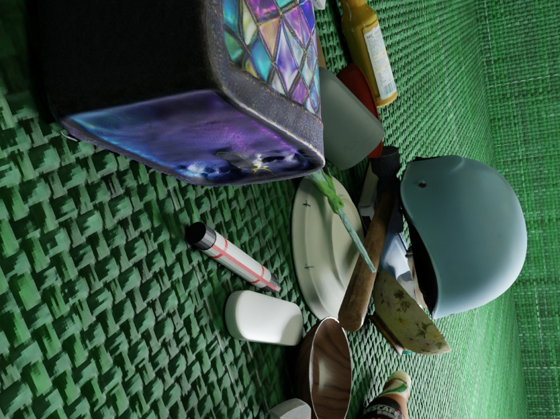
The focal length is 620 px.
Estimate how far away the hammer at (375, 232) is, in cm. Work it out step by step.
Edge pixels: (391, 146), (351, 331)
Real size parallel to the image plane ≈ 23.1 cm
Size in pixels = √((391 − 351)² + (331 − 146)²) = 189 px
Distance from the camera = focal length × real size / size in pixels = 620 × 23.1 / 189 = 75.8 cm
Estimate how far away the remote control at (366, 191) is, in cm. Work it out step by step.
Edge pixels: (371, 164), (361, 221)
Real size parallel to the image plane ≈ 8.6 cm
Size in pixels = √((371 − 361)² + (221 − 164)²) = 58 px
Distance from the camera = focal length × real size / size in pixels = 620 × 8.6 / 58 = 91.9 cm
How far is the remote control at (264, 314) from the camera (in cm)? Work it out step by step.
Edge pixels: (224, 312), (303, 324)
Real size parallel to the image plane ≈ 7.4 cm
Size in pixels = √((303 − 224)² + (324 − 312)²) = 80 px
Distance from the camera = focal length × real size / size in pixels = 620 × 7.4 / 80 = 57.4 cm
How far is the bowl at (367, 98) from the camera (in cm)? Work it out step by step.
Edge pixels: (347, 65), (380, 155)
Real size parallel to the image plane ≈ 12.0 cm
Size in pixels = √((380 − 347)² + (155 − 65)²) = 96 px
Distance from the camera = focal length × real size / size in pixels = 620 × 12.0 / 96 = 77.5 cm
